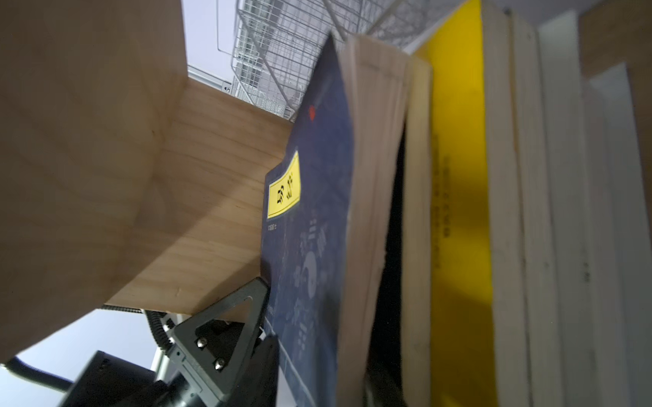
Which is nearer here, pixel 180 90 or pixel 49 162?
pixel 49 162

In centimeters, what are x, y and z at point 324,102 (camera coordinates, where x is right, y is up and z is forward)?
(-0.1, 3.4, 9.2)

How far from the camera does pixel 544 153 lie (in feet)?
0.29

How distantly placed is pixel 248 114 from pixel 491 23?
22.0cm

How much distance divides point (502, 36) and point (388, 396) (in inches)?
3.96

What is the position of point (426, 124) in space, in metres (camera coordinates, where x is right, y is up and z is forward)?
(0.032, 0.024, 0.085)

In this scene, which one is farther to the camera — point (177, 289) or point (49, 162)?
point (177, 289)

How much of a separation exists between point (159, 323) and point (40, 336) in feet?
0.37

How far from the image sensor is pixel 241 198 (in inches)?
9.82

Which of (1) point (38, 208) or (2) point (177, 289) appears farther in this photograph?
(2) point (177, 289)

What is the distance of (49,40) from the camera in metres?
0.08

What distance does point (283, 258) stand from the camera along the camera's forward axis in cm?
15.5

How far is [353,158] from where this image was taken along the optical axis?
0.07 meters

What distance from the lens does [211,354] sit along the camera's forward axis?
0.635 feet

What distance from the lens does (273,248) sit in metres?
0.19

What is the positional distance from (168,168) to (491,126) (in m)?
0.24

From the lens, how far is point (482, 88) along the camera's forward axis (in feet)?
0.24

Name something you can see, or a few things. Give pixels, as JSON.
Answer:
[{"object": "yellow book", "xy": [459, 219]}]
